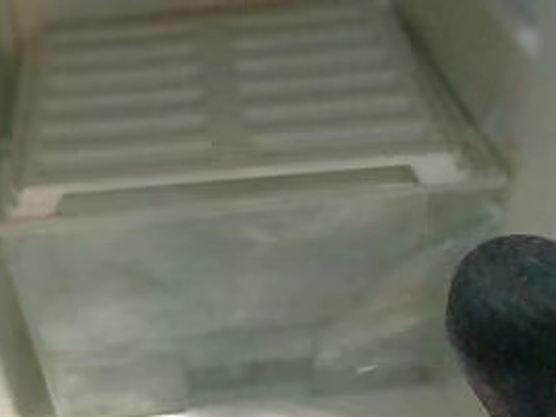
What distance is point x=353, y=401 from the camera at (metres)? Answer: 0.733 metres
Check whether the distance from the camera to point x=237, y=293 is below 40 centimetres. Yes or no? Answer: no
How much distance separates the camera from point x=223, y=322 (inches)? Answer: 26.2 inches
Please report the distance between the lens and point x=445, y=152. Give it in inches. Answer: 23.3 inches
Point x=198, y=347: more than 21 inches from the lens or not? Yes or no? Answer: yes
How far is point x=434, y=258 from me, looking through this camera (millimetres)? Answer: 656 millimetres
